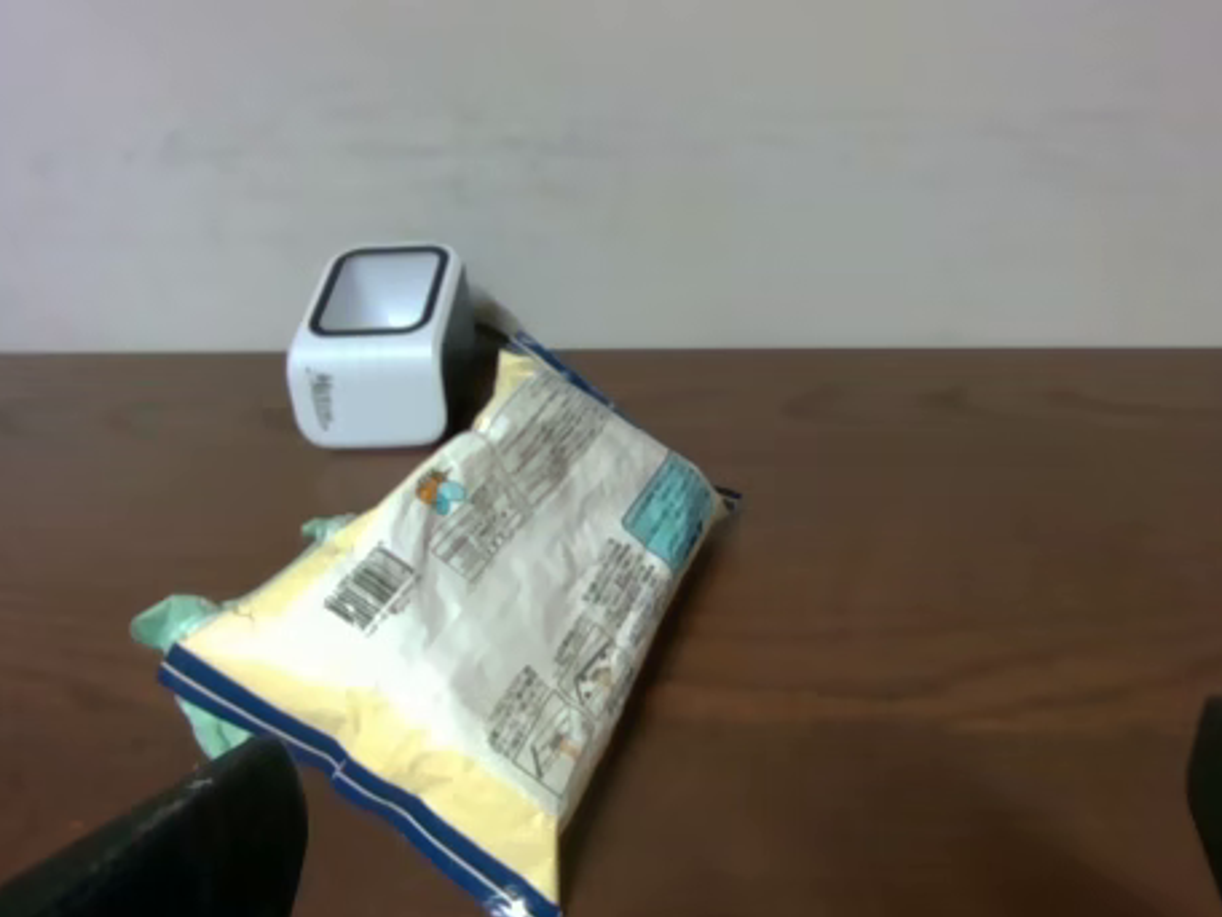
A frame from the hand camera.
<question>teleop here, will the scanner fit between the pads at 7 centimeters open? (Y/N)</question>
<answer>N</answer>
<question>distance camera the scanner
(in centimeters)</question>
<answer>Approximately 48.0 centimeters.</answer>
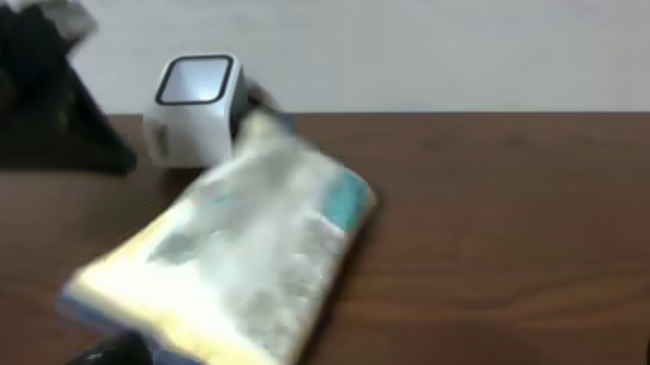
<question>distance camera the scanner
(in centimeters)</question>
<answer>Approximately 48.2 centimeters.</answer>
